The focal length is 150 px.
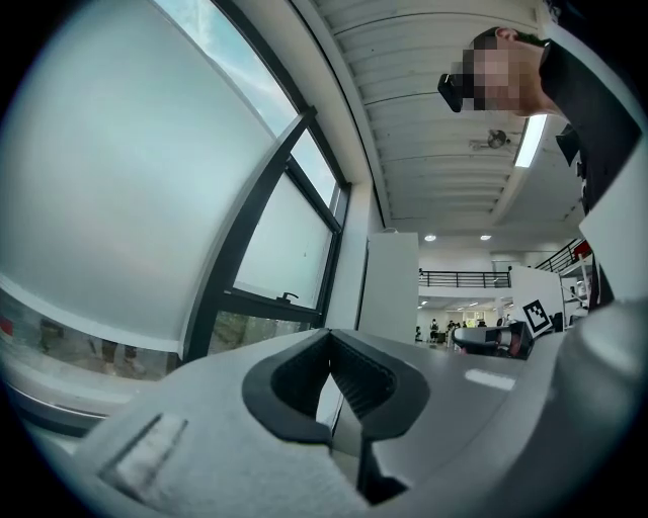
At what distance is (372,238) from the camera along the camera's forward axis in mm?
1354

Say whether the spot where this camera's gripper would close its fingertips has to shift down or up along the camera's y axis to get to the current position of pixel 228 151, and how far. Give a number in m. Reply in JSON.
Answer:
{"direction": "up", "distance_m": 0.529}

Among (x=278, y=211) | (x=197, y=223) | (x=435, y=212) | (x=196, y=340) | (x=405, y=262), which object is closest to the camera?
(x=196, y=340)

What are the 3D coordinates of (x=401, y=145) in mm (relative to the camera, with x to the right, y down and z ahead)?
(852, -1231, 1418)

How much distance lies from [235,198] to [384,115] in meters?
1.621

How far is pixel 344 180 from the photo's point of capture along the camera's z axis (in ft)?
5.698

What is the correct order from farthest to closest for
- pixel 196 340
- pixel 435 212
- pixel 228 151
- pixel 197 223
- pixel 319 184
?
pixel 435 212, pixel 319 184, pixel 228 151, pixel 197 223, pixel 196 340

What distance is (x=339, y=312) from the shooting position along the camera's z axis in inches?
47.01

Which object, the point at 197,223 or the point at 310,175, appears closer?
the point at 197,223

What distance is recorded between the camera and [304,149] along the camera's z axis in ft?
3.606

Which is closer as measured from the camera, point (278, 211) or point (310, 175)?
point (278, 211)

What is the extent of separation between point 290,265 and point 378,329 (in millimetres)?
778

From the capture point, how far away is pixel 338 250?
143.5 cm

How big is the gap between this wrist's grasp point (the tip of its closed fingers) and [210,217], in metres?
0.676

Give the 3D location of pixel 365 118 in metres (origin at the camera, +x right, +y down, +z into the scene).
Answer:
(0.355, -1.243, 1.115)

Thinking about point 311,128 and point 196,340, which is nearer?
point 196,340

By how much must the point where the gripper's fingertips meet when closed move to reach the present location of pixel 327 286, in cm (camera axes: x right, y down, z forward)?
(0.1, 23.9, 118.2)

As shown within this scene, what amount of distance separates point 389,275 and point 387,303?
0.708ft

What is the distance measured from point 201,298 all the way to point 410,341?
1.190 meters

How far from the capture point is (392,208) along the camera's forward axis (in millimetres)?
2453

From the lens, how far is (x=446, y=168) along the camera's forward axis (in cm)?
146.4

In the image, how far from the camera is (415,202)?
217.0 cm

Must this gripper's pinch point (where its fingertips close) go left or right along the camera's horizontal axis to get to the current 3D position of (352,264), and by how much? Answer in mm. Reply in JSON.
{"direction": "right", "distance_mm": 224}

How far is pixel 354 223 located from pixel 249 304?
1211 mm

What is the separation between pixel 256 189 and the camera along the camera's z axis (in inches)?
24.75

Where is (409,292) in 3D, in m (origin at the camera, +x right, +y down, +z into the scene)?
(0.611, 0.295, 1.022)

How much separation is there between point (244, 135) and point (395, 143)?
5.190 feet
